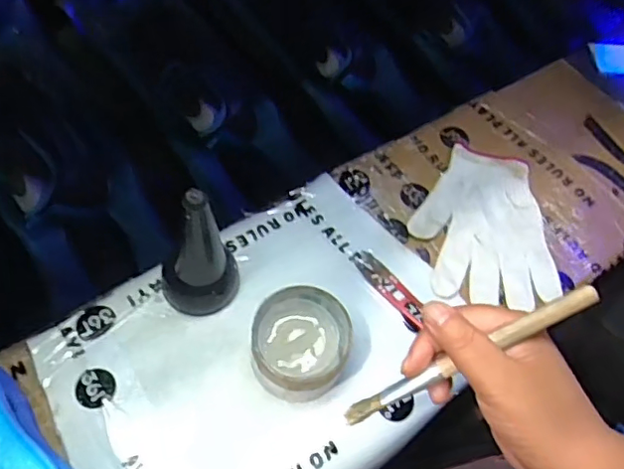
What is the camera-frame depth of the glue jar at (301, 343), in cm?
47.4
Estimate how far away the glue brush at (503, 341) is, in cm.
31.5
